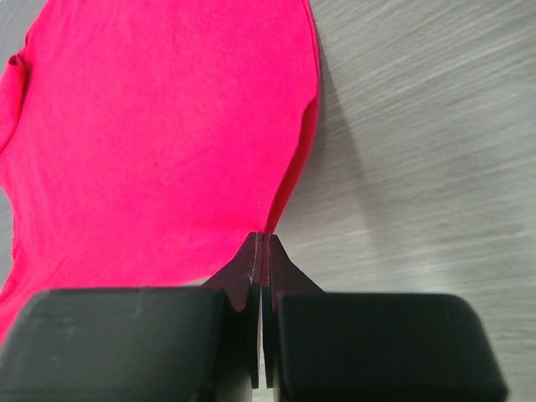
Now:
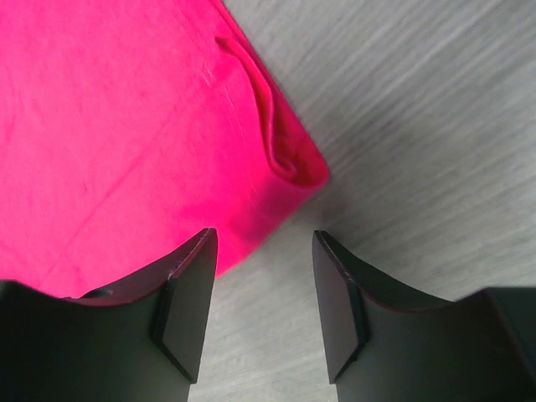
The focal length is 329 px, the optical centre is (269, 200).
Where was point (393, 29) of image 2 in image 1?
[410, 59]
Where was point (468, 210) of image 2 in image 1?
[418, 169]
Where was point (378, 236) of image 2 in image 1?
[365, 174]
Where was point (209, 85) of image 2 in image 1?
[288, 54]
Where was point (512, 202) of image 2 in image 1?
[440, 169]
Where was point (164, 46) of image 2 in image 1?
[263, 17]
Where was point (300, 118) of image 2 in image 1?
[341, 93]
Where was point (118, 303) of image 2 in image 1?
on the gripper
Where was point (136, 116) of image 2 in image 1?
[223, 58]
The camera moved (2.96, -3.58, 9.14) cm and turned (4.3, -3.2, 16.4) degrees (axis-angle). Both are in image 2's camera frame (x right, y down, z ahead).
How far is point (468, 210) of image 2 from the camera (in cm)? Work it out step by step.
Same point in image 1: (418, 169)
Lens distortion: small
With the camera's turn undone = (418, 169) rotated by (-4.3, 3.2, -16.4) degrees = (427, 149)
Disparity in y = 149 - 210 = -61 px
Pixels from centre = 149 - 200 = -51 px
Depth = (focal length · move down - pixels from centre · move ahead) / disparity = (329 · (-3.58) - (-51) · 9.14) / (-61) = (-1177.82 - (-466.14)) / (-61) = -711.68 / (-61) = 11.7 cm
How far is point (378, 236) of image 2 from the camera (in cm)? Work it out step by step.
Same point in image 1: (365, 174)
Lens distortion: small
With the camera's turn undone = (365, 174) rotated by (-4.3, 3.2, -16.4) degrees = (376, 169)
Disparity in y = 169 - 236 = -67 px
Pixels from centre = 169 - 200 = -31 px
Depth = (focal length · move down - pixels from centre · move ahead) / disparity = (329 · (-3.58) - (-31) · 9.14) / (-67) = (-1177.82 - (-283.34)) / (-67) = -894.48 / (-67) = 13.4 cm
